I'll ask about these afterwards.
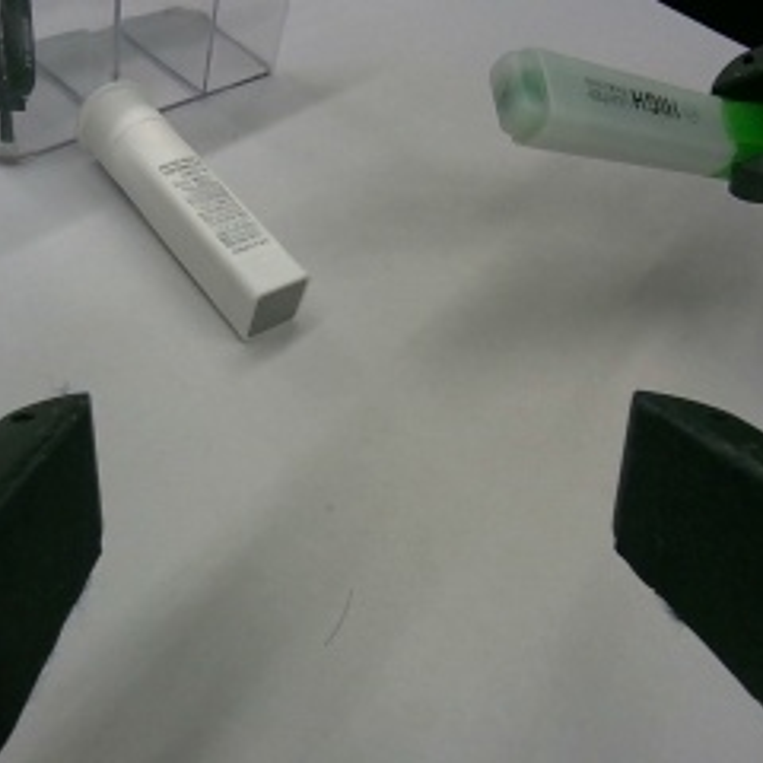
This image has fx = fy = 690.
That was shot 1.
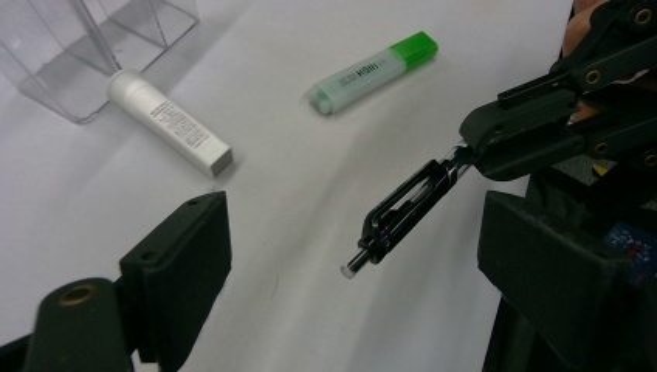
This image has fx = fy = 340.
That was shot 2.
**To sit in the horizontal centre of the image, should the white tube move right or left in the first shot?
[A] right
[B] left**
A

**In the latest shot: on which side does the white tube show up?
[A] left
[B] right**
A

